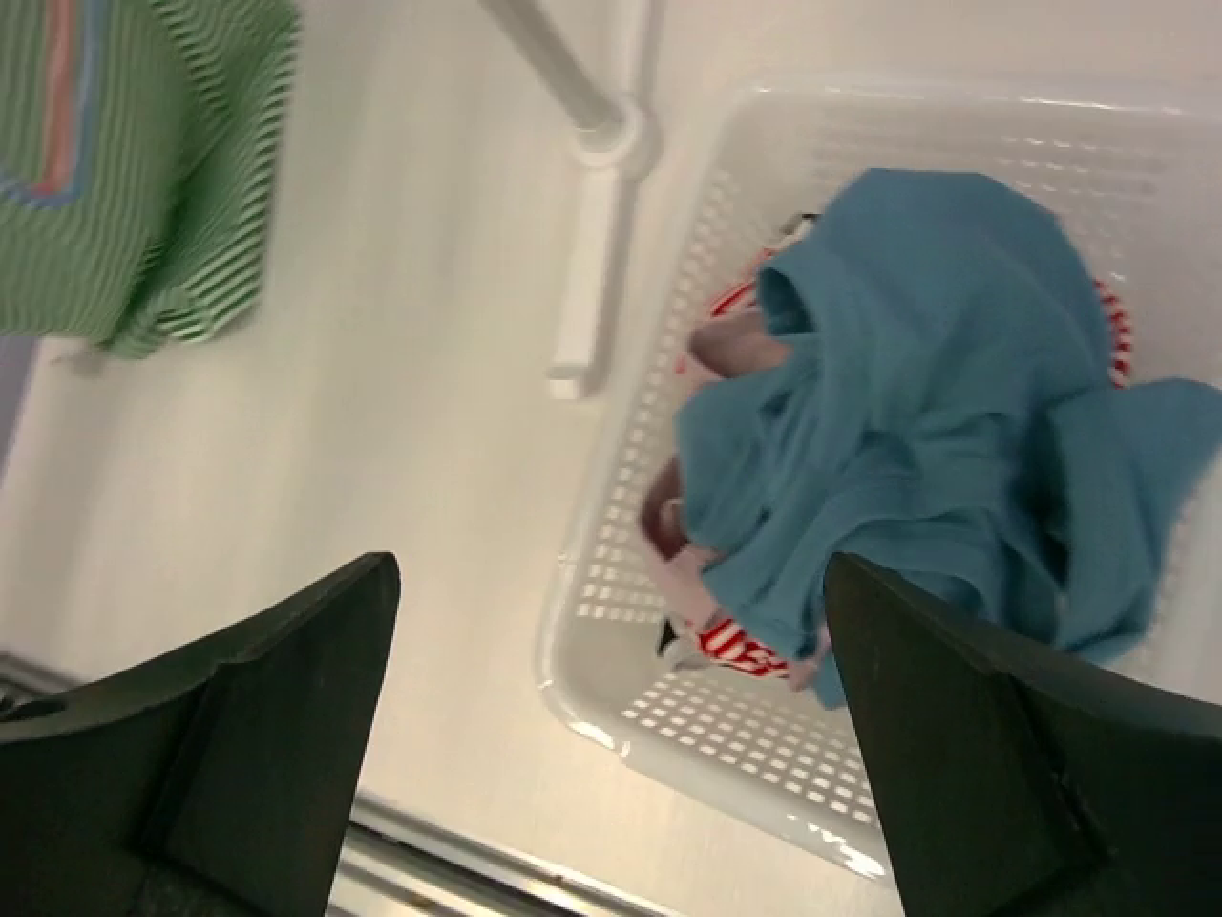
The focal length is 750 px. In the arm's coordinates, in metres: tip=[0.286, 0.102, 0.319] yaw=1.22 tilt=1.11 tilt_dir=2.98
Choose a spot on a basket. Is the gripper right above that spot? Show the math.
Basket: pixel (1121, 161)
Spot straight below the gripper: (771, 595)
Offset right in the image: about 0.162 m
Offset up in the image: about 0.190 m
Image right, in the arm's axes = (cos(yaw), sin(yaw)) = (cos(1.22), sin(1.22)) = (0.344, 0.939)
Image up, in the arm's axes = (-sin(yaw), cos(yaw)) = (-0.939, 0.344)
Move = offset right * image right + offset up * image up = 0.162 * (0.344, 0.939) + 0.190 * (-0.939, 0.344) = (-0.123, 0.217) m
Goal = tip + move = (0.286, 0.102) + (-0.123, 0.217) = (0.163, 0.319) m
Distance to move = sqrt((-0.123)^2 + 0.217^2) = 0.249 m
Lined up (within 0.02 m)? 0.249 >= 0.02, so no
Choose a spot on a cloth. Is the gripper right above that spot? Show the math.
Cloth: pixel (940, 434)
Spot straight below the gripper: (771, 595)
Offset right in the image: about 0.072 m
Offset up in the image: about 0.062 m
Image right, in the arm's axes = (cos(yaw), sin(yaw)) = (cos(1.22), sin(1.22)) = (0.344, 0.939)
Image up, in the arm's axes = (-sin(yaw), cos(yaw)) = (-0.939, 0.344)
Move = offset right * image right + offset up * image up = 0.072 * (0.344, 0.939) + 0.062 * (-0.939, 0.344) = (-0.033, 0.089) m
Goal = tip + move = (0.286, 0.102) + (-0.033, 0.089) = (0.253, 0.191) m
Distance to move = sqrt((-0.033)^2 + 0.089^2) = 0.095 m
Lined up (within 0.02 m)? 0.095 >= 0.02, so no
